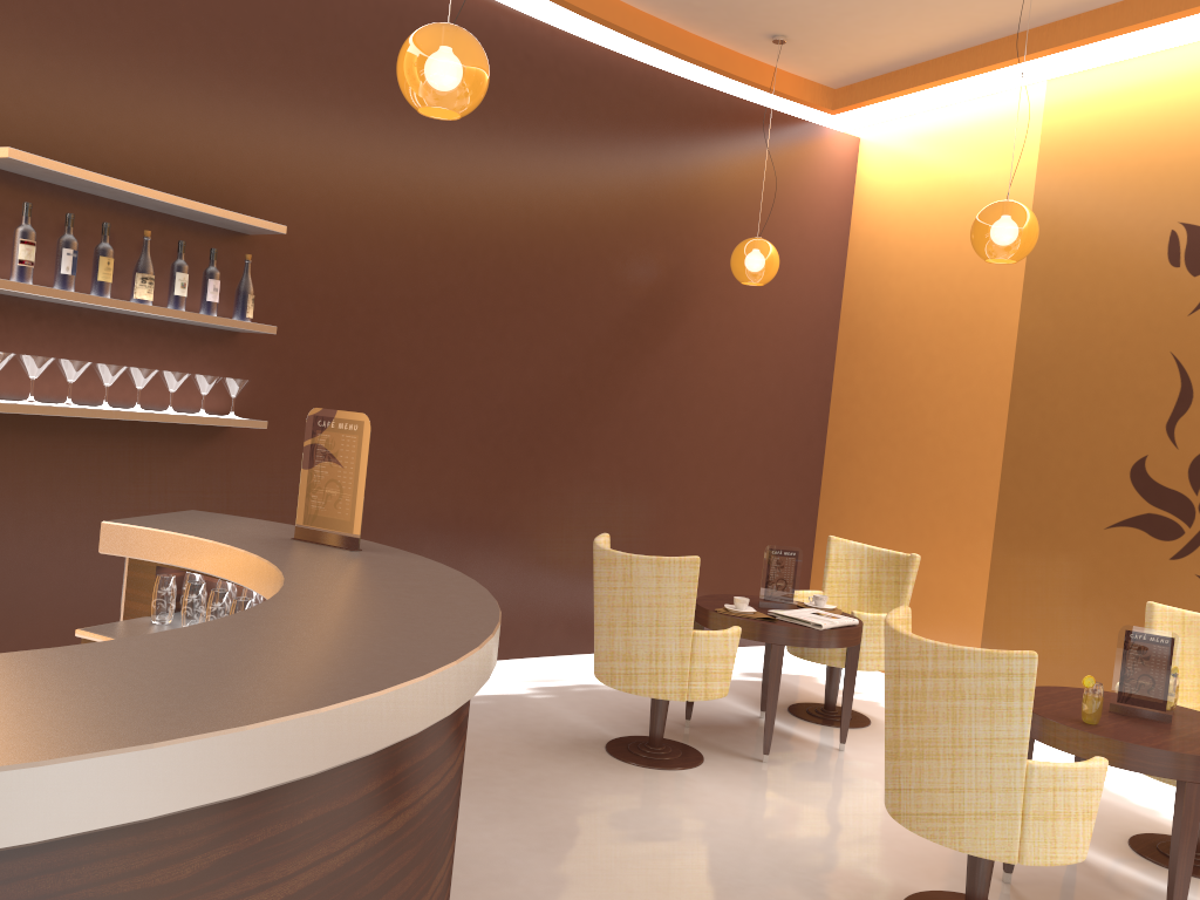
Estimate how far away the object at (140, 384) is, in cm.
422.9
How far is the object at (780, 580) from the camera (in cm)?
549.5
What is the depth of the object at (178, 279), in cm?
432.3
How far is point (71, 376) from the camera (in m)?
3.896
